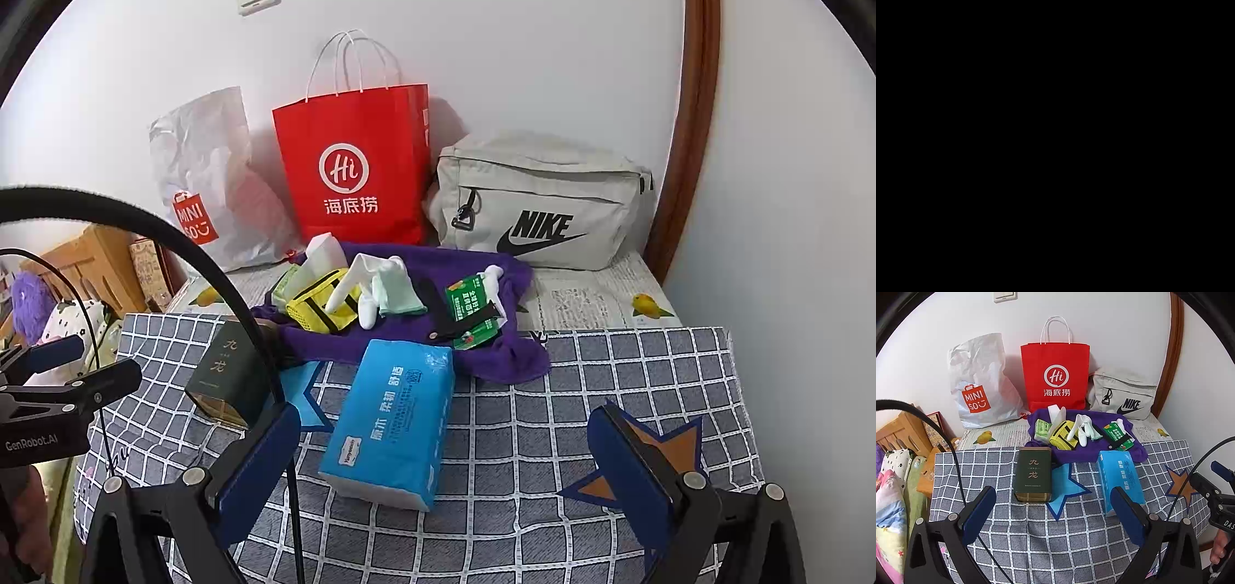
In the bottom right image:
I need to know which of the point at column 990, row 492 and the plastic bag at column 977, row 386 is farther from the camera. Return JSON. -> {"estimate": "plastic bag at column 977, row 386"}
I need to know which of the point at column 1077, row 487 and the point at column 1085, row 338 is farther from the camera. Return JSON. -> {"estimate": "point at column 1085, row 338"}
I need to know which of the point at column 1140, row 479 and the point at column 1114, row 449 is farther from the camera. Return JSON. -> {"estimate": "point at column 1114, row 449"}
